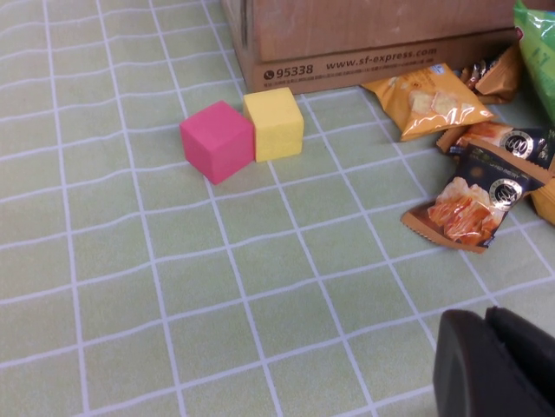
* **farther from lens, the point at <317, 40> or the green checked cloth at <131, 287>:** point at <317, 40>
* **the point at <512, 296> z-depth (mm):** 334
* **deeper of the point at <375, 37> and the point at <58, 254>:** point at <375, 37>
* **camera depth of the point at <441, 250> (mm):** 354
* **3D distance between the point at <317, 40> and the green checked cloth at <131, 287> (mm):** 226
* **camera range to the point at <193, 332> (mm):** 313
